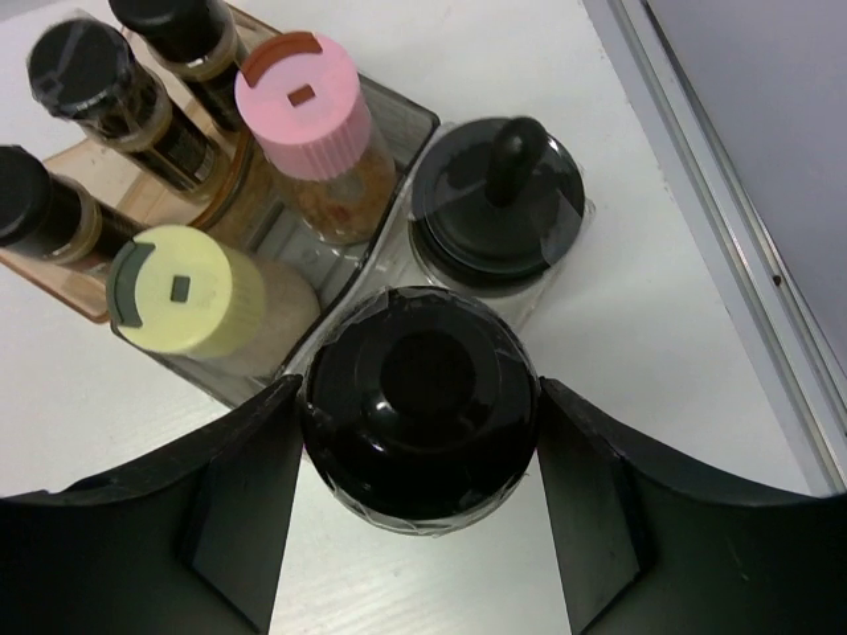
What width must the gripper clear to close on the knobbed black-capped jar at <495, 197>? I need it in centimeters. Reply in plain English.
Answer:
Somewhere near 6.1cm.
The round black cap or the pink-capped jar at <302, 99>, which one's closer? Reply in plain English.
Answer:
Looks like the round black cap.
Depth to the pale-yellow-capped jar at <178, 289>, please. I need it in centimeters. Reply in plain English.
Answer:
It's about 18.2cm away.
